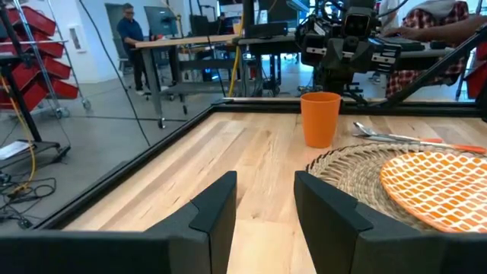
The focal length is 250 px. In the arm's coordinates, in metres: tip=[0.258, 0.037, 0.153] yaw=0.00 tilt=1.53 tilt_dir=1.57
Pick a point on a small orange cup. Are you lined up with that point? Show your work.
Small orange cup: at (320, 103)
Going straight down, the gripper lands: below the picture
Offset right in the picture ≈ 0.124 m
Offset up in the picture ≈ 0.347 m
Picture right, in the arm's axes = (cos(yaw), sin(yaw)) = (cos(0.00), sin(0.00)) = (1.000, 0.000)
Picture up, in the arm's axes = (-sin(yaw), cos(yaw)) = (0.000, 1.000)
Move = offset right × picture right + offset up × picture up = 0.124 × (1.000, 0.000) + 0.347 × (0.000, 1.000) = (0.124, 0.347) m
New position = tip + move = (0.258, 0.037) + (0.124, 0.347) = (0.382, 0.384) m
Length of the move = √(0.124² + 0.347²) = 0.368 m
Lined up (within 0.02 m)? 0.368 ≥ 0.02, so no
